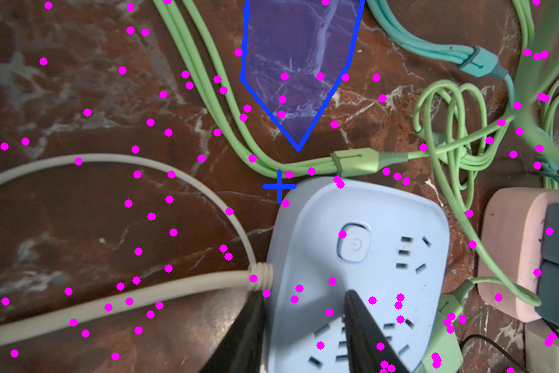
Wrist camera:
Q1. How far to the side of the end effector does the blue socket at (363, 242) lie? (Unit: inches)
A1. 1.1 in to the right

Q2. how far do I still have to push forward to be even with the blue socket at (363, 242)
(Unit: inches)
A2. 0.5 in

